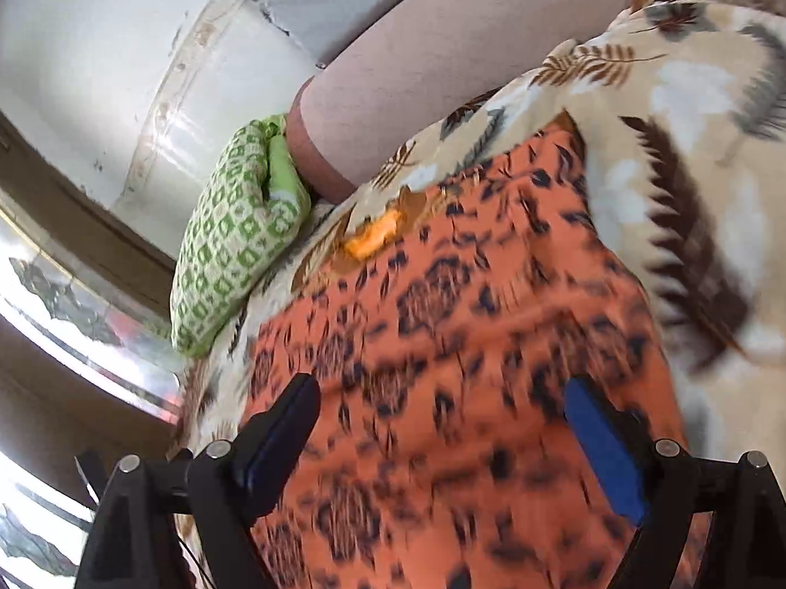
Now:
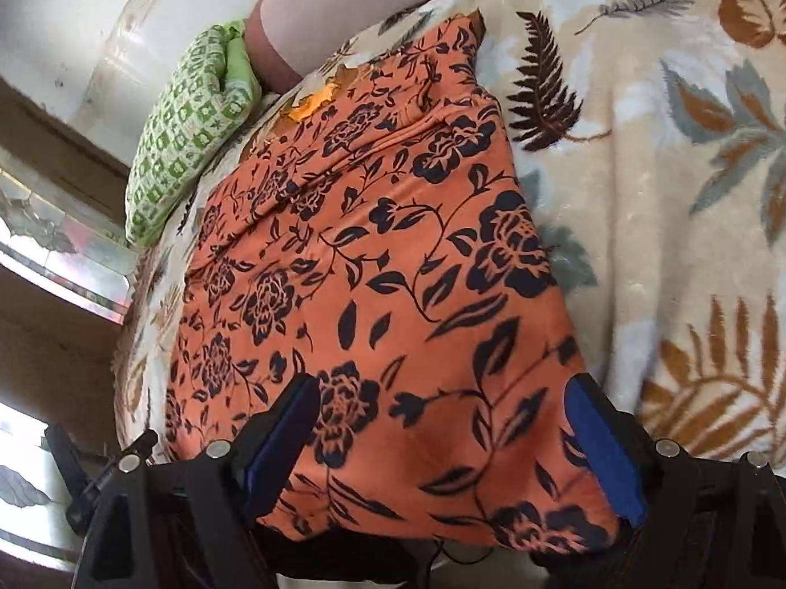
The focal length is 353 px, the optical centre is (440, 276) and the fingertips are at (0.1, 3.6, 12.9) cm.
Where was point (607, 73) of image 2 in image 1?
out of view
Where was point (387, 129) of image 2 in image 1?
[487, 312]
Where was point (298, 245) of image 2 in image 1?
[380, 457]
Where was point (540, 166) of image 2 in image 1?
[706, 399]
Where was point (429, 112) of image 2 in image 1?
[543, 290]
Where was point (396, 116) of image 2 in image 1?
[499, 294]
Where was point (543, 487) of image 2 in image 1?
out of view
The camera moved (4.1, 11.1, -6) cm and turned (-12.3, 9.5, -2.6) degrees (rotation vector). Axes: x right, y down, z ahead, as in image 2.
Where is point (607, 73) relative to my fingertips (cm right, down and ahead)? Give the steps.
Match in image 1: out of view, so can't triangulate
Depth ≈ 19.3 cm
Right of the camera ≈ 11.5 cm
Down from the camera ≈ -14.0 cm
Offset = (right, down, depth) − fingertips = (11.5, -14.0, 19.3) − (0.1, 3.6, 12.9) = (11.4, -17.6, 6.4) cm
Between the fingers? no
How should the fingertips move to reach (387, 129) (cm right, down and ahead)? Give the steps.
Match in image 1: (487, 312)
Lens distortion: too large to triangulate
Depth ≈ 30.8 cm
Right of the camera ≈ -4.9 cm
Down from the camera ≈ -13.9 cm
Offset = (right, down, depth) − fingertips = (-4.9, -13.9, 30.8) − (0.1, 3.6, 12.9) = (-5.0, -17.5, 17.9) cm
Between the fingers? no
